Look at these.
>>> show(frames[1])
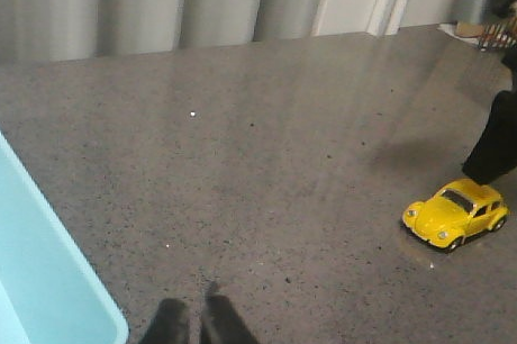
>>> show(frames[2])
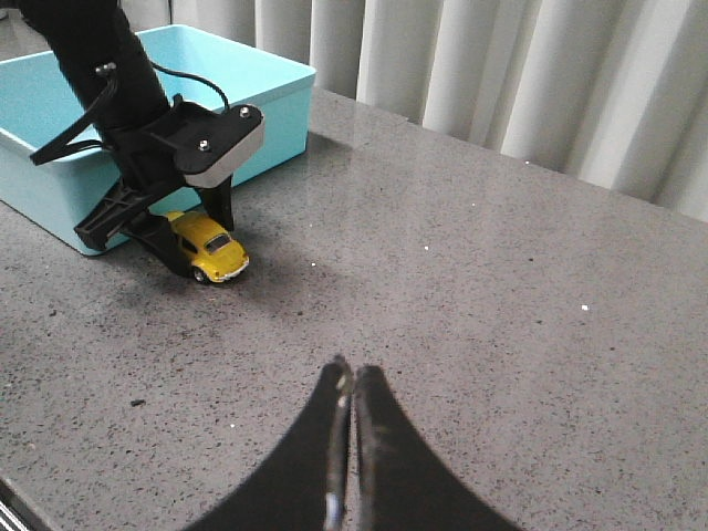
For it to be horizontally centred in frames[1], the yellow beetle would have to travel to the left.
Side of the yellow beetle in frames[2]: left.
